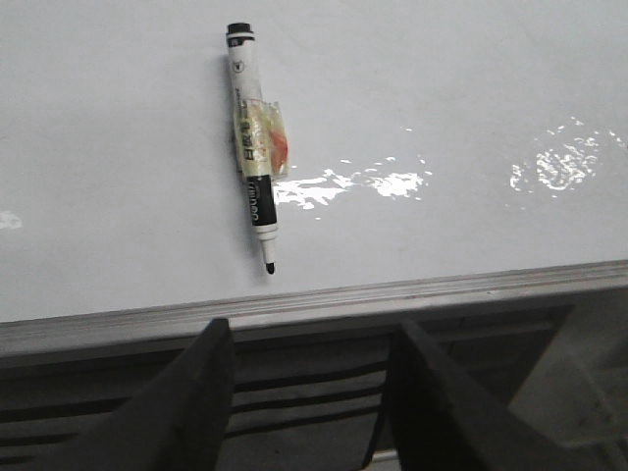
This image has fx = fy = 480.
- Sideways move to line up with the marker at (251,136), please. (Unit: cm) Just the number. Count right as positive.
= -3.1
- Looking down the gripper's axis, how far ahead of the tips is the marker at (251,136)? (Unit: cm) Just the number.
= 15.9
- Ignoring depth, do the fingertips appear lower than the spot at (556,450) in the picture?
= no
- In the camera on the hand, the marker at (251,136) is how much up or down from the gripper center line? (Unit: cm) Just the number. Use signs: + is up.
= +2.1
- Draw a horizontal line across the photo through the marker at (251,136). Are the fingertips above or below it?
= below
